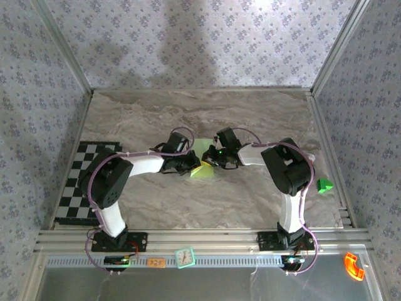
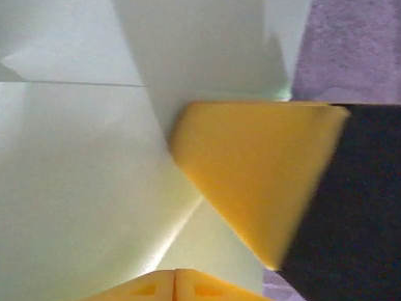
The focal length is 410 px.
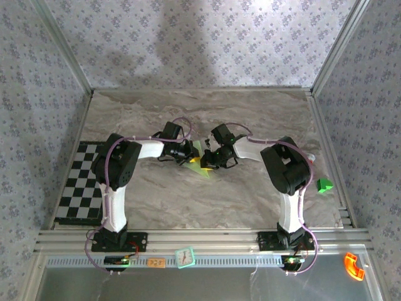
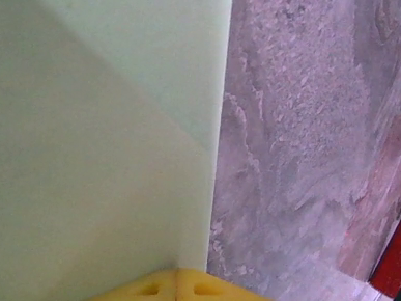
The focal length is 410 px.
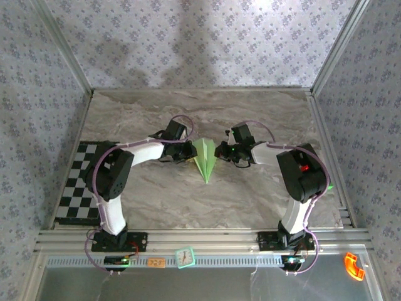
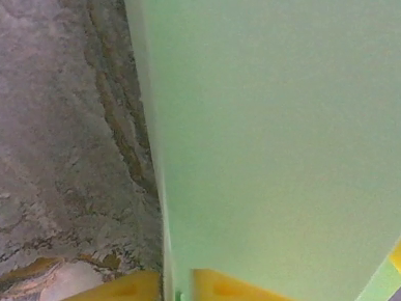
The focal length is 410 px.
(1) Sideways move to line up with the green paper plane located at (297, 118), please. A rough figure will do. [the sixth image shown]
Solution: right 4 cm
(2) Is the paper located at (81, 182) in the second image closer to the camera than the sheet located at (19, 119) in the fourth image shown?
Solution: no
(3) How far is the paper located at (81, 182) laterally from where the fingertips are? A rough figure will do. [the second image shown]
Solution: left 2 cm
